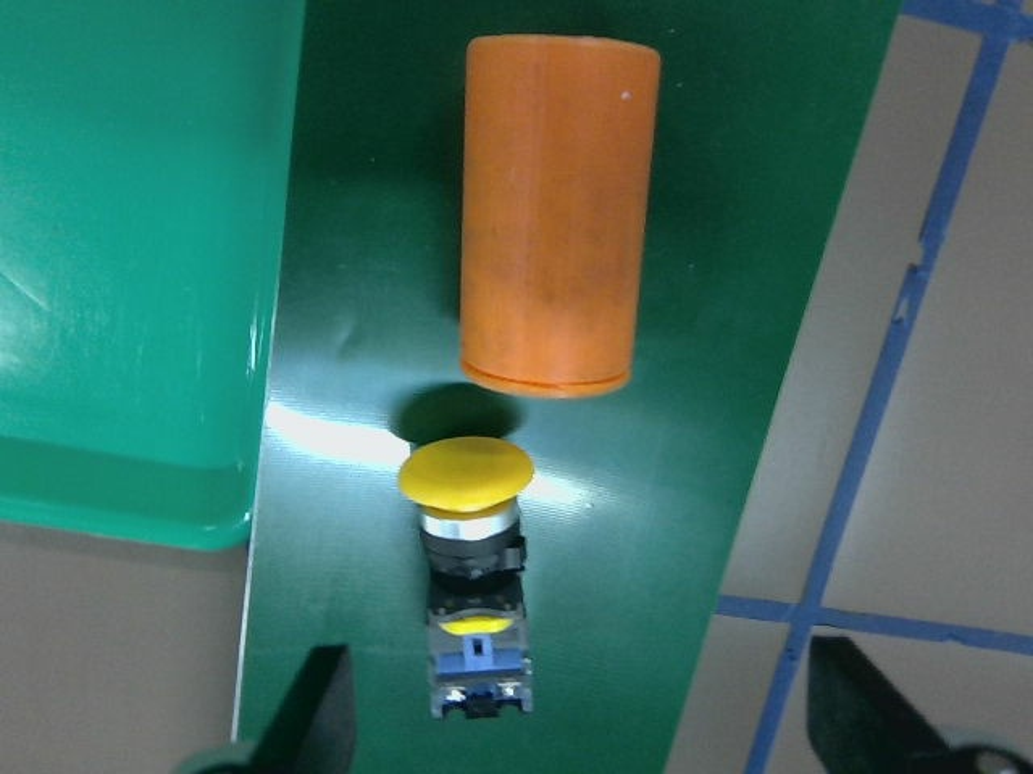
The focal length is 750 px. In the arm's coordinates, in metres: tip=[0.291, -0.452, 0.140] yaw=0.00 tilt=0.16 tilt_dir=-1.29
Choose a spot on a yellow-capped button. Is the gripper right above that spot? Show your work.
Yellow-capped button: pixel (468, 474)
Spot straight below the gripper: (548, 515)
Offset right in the picture ≈ -0.023 m
Offset up in the picture ≈ 0.021 m
Picture right, in the arm's axes = (cos(yaw), sin(yaw)) = (cos(0.00), sin(0.00)) = (1.000, 0.000)
Picture up, in the arm's axes = (-sin(yaw), cos(yaw)) = (0.000, 1.000)
Move = offset right × picture right + offset up × picture up = -0.023 × (1.000, 0.000) + 0.021 × (0.000, 1.000) = (-0.023, 0.021) m
Goal = tip + move = (0.291, -0.452) + (-0.023, 0.021) = (0.268, -0.431) m
Distance to move = √((-0.023)² + 0.021²) = 0.031 m
Lined up (within 0.02 m)? 0.031 ≥ 0.02, so no
